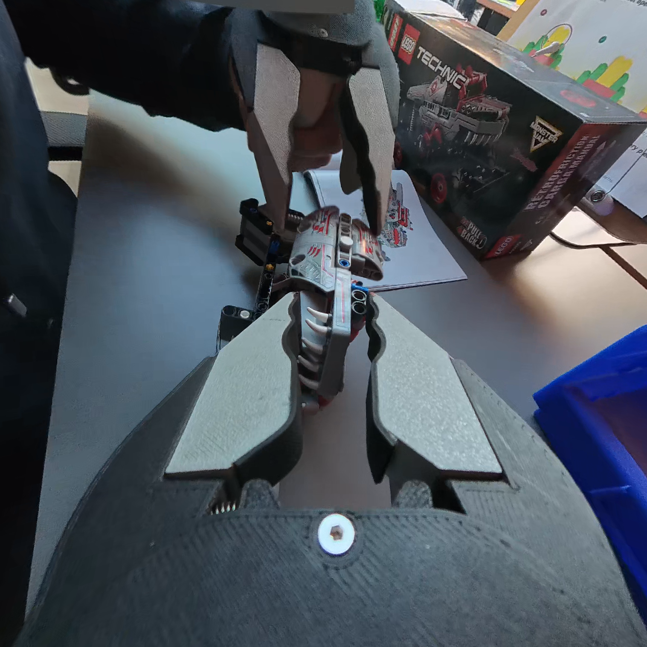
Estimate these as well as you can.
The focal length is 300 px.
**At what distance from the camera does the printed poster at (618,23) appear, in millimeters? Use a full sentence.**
Relative to the camera, the printed poster at (618,23) sits at a depth of 307 mm.

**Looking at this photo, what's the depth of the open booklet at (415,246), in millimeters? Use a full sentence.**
From the lens, the open booklet at (415,246) is about 327 mm away.

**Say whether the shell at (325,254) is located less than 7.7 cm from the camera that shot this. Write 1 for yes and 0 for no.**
0

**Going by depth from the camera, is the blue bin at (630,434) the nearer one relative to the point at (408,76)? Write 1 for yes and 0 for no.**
1

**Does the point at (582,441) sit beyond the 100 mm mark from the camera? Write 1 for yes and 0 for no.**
1

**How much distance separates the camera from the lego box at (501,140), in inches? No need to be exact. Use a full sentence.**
Looking through the camera, the lego box at (501,140) is about 11 in away.

